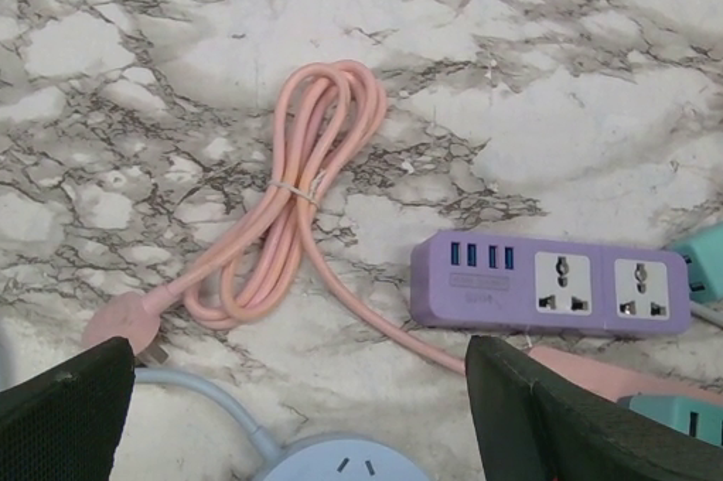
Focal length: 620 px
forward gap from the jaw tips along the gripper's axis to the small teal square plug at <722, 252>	6.3 inches.
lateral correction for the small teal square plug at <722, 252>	Right.
